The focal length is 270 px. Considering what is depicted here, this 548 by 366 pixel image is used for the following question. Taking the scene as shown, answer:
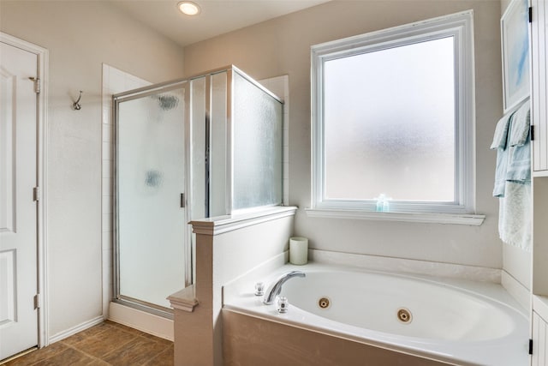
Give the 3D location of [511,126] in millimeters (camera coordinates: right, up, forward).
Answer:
(1079, 257, 1227)

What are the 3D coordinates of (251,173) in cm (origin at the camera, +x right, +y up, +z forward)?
(-15, 6, 184)

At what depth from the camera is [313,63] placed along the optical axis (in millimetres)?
2262

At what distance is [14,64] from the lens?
5.49 ft

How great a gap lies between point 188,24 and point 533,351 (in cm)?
305

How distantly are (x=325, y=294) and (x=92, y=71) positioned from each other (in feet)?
7.98

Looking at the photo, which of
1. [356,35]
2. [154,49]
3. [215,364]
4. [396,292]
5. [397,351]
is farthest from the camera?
[154,49]

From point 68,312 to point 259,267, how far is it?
1449 millimetres

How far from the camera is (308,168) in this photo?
7.31 ft

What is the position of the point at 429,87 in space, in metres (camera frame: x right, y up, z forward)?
(1.10, 0.68, 1.91)

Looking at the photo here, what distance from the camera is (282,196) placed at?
2.31m

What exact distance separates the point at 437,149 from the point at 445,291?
36.6 inches

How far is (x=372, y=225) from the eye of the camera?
2002mm

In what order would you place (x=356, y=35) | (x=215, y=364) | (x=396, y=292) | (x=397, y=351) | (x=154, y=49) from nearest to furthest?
(x=397, y=351) → (x=215, y=364) → (x=396, y=292) → (x=356, y=35) → (x=154, y=49)

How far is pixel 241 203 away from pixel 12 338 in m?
1.64

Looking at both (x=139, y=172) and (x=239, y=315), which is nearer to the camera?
(x=239, y=315)

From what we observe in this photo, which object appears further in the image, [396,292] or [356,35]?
[356,35]

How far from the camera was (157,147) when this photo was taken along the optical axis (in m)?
2.10

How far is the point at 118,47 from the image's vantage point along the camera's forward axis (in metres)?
2.28

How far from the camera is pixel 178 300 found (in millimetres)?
1402

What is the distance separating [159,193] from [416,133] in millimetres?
1966

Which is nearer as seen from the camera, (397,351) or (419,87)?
(397,351)

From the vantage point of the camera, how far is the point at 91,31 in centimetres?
208
